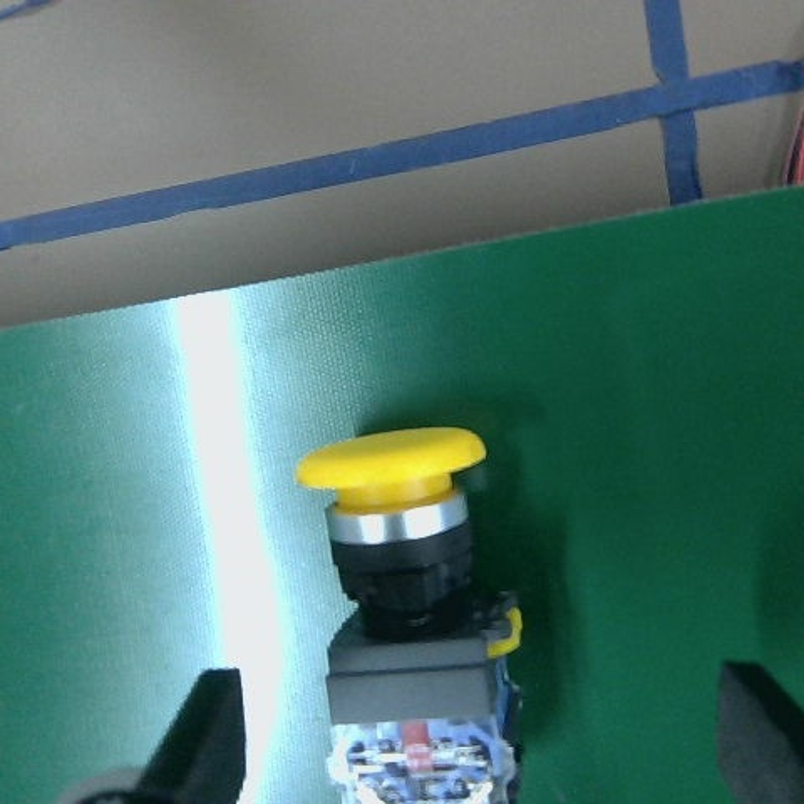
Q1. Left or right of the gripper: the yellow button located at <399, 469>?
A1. Left

